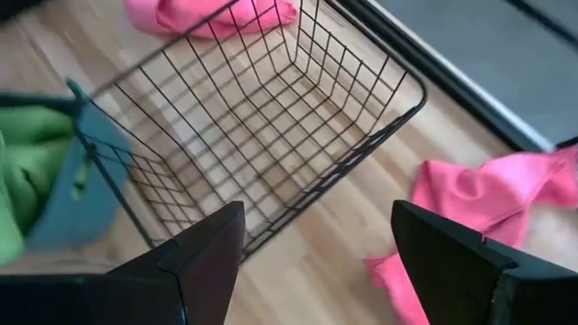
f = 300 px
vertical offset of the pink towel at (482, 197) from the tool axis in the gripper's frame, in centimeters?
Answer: down by 9.6 cm
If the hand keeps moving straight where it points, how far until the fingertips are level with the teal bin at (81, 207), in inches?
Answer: roughly 6.8 in
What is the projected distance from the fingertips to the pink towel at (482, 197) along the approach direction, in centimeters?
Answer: roughly 20.2 cm
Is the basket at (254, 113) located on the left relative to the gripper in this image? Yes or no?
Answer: yes
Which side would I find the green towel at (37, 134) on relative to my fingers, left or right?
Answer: left
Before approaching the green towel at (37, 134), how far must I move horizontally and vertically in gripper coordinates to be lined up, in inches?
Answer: left by 11.8 in / down by 1.1 in
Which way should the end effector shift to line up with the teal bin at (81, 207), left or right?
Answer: left
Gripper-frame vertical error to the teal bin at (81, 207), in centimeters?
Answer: down by 9.3 cm
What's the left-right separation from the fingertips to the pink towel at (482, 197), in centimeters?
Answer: right by 20.3 cm
